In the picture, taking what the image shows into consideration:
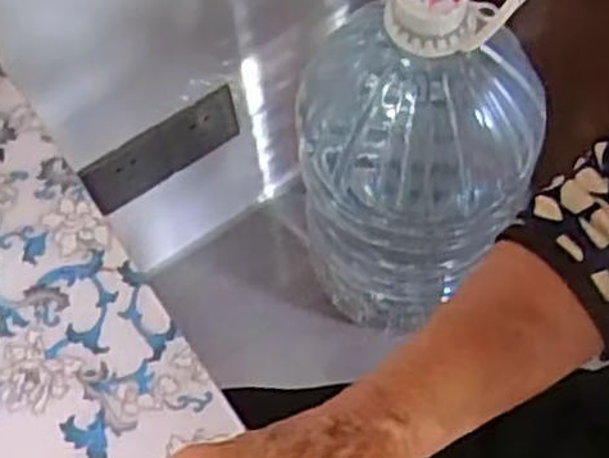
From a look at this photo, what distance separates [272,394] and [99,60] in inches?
13.18

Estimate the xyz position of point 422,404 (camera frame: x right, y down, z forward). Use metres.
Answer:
(0.042, 0.062, 0.323)

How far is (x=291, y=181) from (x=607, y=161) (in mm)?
753

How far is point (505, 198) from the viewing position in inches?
32.30

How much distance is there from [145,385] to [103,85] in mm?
389

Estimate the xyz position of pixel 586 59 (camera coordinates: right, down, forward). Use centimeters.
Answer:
(35.0, -21.0, 111.5)

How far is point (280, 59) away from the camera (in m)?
0.945

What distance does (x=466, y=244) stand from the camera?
84.9 cm

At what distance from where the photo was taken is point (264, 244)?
45.22 inches

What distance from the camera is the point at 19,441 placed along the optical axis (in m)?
0.478

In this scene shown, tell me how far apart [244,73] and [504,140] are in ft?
0.926

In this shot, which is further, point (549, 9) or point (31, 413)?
point (549, 9)

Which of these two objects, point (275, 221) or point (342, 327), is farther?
point (275, 221)

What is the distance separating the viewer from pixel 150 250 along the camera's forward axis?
1.065m

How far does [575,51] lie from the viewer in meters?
1.102

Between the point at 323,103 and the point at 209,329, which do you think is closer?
the point at 323,103

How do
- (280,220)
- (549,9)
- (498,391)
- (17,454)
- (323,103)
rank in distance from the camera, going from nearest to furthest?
1. (498,391)
2. (17,454)
3. (323,103)
4. (549,9)
5. (280,220)

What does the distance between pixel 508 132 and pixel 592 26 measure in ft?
1.202

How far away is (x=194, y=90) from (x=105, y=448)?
485mm

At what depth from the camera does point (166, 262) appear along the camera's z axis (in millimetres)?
1092

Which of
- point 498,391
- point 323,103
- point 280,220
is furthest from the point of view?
point 280,220

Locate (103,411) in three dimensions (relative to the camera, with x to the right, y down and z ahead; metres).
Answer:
(-0.104, 0.094, 0.483)

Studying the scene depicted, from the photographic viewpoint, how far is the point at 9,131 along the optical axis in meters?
0.565
